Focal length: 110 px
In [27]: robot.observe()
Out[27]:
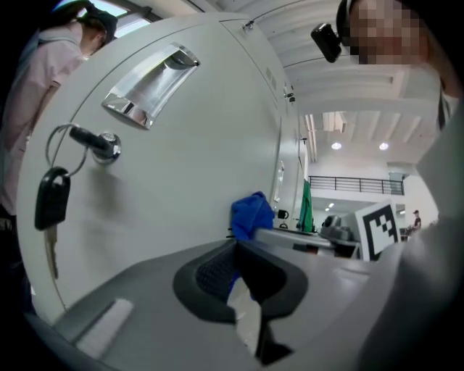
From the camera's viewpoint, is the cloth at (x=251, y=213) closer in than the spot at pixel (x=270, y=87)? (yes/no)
yes
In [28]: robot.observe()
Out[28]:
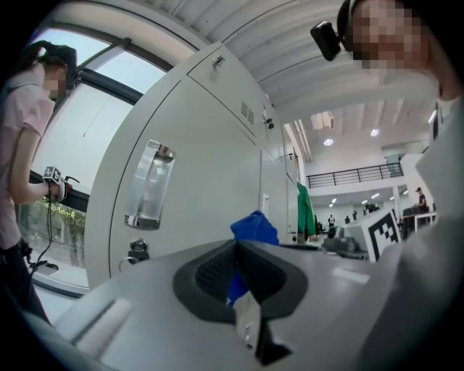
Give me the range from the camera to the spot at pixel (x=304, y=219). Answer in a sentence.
Judging by eye, the spot at pixel (x=304, y=219) is 49.9 inches from the camera.
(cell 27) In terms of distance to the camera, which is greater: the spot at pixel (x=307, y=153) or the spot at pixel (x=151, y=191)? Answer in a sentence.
Ranking the spot at pixel (x=307, y=153) and the spot at pixel (x=151, y=191) by depth, the farther comes out as the spot at pixel (x=307, y=153).
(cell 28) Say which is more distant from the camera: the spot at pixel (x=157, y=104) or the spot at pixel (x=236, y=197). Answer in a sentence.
Looking at the spot at pixel (x=157, y=104) and the spot at pixel (x=236, y=197), the one further back is the spot at pixel (x=236, y=197).
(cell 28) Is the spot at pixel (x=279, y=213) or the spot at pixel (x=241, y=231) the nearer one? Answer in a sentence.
Of the spot at pixel (x=279, y=213) and the spot at pixel (x=241, y=231), the shallower in depth is the spot at pixel (x=241, y=231).
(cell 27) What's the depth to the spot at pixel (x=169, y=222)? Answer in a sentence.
Measured from the camera, the spot at pixel (x=169, y=222) is 3.3 inches away.
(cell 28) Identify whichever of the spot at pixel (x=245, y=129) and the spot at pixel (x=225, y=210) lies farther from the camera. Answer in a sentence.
Between the spot at pixel (x=245, y=129) and the spot at pixel (x=225, y=210), the more distant from the lens is the spot at pixel (x=245, y=129).
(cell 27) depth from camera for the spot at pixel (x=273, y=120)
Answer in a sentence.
The spot at pixel (x=273, y=120) has a depth from the camera of 9.3 inches.
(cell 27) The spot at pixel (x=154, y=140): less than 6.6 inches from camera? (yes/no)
yes
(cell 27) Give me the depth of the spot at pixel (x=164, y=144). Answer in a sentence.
The spot at pixel (x=164, y=144) has a depth from the camera of 3.0 inches.
